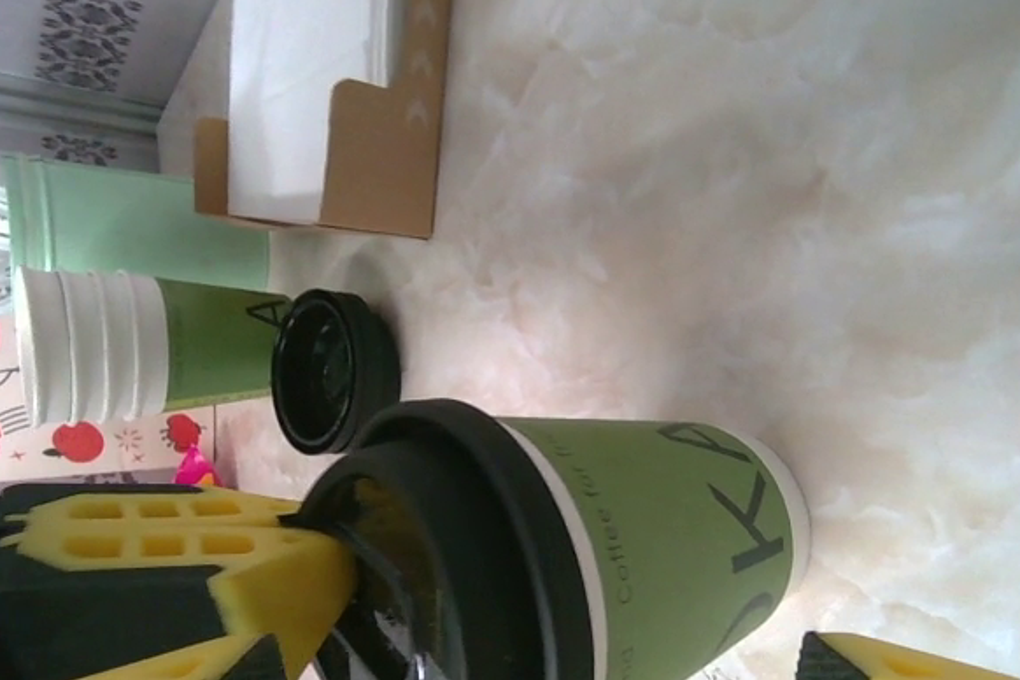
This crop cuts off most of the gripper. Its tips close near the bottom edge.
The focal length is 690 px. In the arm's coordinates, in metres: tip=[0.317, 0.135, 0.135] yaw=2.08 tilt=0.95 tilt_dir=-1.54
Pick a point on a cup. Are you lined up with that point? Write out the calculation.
Cup: pixel (559, 566)
Where the gripper would land if lowered straight down: (929, 525)
Gap right in the picture ≈ -0.019 m
Gap up in the picture ≈ 0.006 m, after correcting for the viewing angle (in raw pixels, the point is below the landing spot)
Picture right, in the arm's axes = (cos(yaw), sin(yaw)) = (cos(2.08), sin(2.08)) = (-0.487, 0.873)
Picture up, in the arm's axes = (-sin(yaw), cos(yaw)) = (-0.873, -0.487)
Move = gap right · picture right + gap up · picture up = -0.019 · (-0.487, 0.873) + 0.006 · (-0.873, -0.487) = (0.004, -0.020) m
New position = tip + move = (0.317, 0.135) + (0.004, -0.020) = (0.321, 0.115) m
Distance to move = √(0.004² + (-0.020)²) = 0.02040 m
Lined up (within 0.02 m)? 0.02040 ≥ 0.02, so no
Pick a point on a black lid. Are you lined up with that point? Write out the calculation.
Black lid: pixel (337, 368)
Where the gripper would land if lowered straight down: (929, 525)
Gap right in the picture ≈ -0.302 m
Gap up in the picture ≈ 0.038 m
Picture right, in the arm's axes = (cos(yaw), sin(yaw)) = (cos(2.08), sin(2.08)) = (-0.487, 0.873)
Picture up, in the arm's axes = (-sin(yaw), cos(yaw)) = (-0.873, -0.487)
Move = gap right · picture right + gap up · picture up = -0.302 · (-0.487, 0.873) + 0.038 · (-0.873, -0.487) = (0.114, -0.282) m
New position = tip + move = (0.317, 0.135) + (0.114, -0.282) = (0.431, -0.147) m
Distance to move = √(0.114² + (-0.282)²) = 0.304 m
Lined up (within 0.02 m)? 0.304 ≥ 0.02, so no
